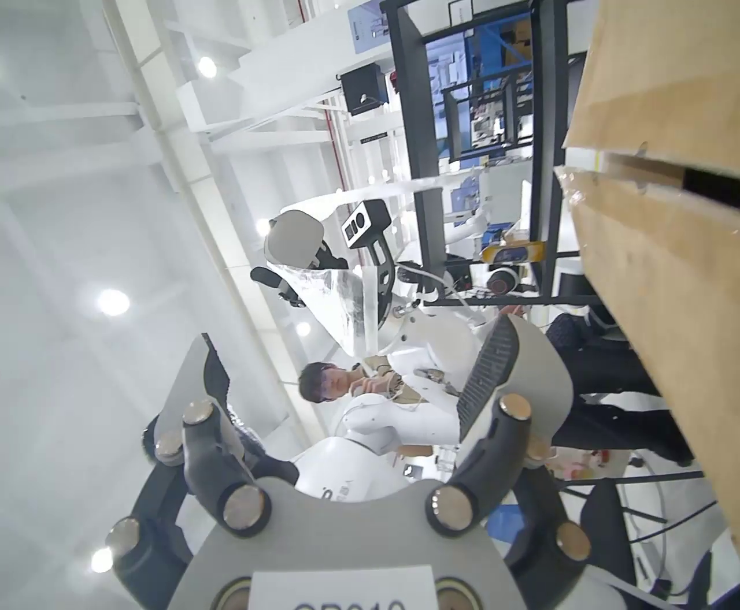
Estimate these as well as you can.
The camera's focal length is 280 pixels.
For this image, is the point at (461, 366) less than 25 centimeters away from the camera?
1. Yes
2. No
2.
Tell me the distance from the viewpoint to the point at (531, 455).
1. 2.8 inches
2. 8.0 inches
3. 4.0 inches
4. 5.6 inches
1.
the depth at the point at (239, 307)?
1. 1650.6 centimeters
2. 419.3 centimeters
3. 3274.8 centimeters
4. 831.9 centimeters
2.
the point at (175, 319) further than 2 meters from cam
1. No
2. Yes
2.
